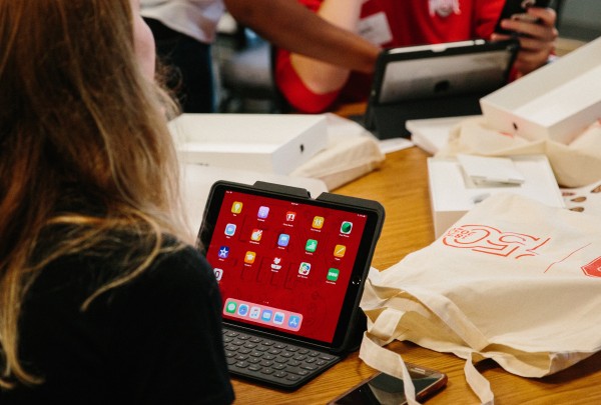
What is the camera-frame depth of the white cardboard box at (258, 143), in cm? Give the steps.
Opposite edges: (174, 143), (327, 143)
Real size parallel to the image plane ≈ 24.5 cm
Size in the image = 327 - 174 = 153 px
Focal length ≈ 1410 px
Depth = focal length · real size / size in the image = 1410 · 24.5 / 153 = 225.8 cm
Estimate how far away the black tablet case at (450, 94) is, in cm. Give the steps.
Opposite edges: (369, 96), (508, 81)
Real size parallel to the image plane ≈ 24.9 cm
Size in the image = √((508 - 369)² + (96 - 81)²) = 140 px
Depth = focal length · real size / size in the image = 1410 · 24.9 / 140 = 250.8 cm
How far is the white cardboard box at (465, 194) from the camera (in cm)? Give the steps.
Opposite edges: (430, 198), (551, 168)
Real size parallel to the image plane ≈ 18.5 cm
Size in the image = √((551 - 430)² + (198 - 168)²) = 125 px
Depth = focal length · real size / size in the image = 1410 · 18.5 / 125 = 208.7 cm
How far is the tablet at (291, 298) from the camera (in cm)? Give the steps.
Opposite edges: (287, 185), (287, 391)
Real size parallel to the image plane ≈ 25.8 cm
Size in the image = 391 - 185 = 206 px
Depth = focal length · real size / size in the image = 1410 · 25.8 / 206 = 176.6 cm
